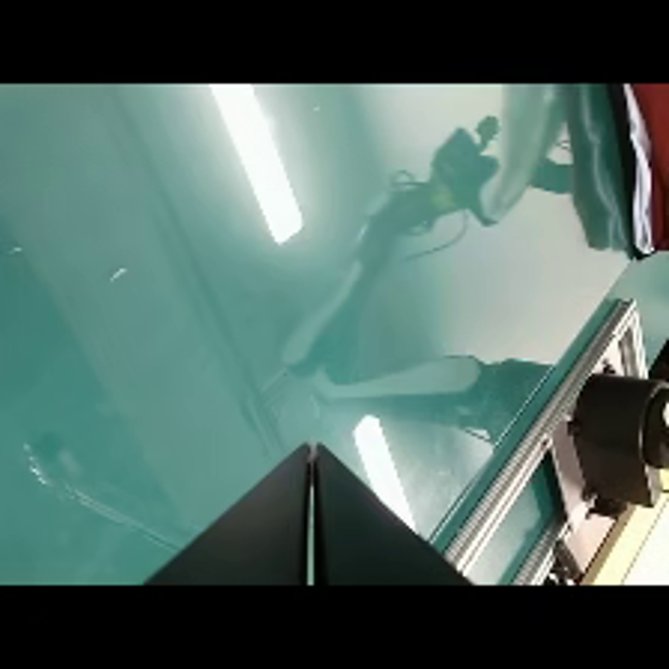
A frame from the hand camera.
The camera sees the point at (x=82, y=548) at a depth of 381 millimeters.
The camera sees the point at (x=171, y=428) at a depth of 411 millimeters.
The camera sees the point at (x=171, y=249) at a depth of 396 millimeters.
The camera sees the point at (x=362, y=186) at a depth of 497 millimeters.
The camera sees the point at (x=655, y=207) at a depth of 773 millimeters.
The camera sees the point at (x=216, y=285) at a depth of 421 millimeters.
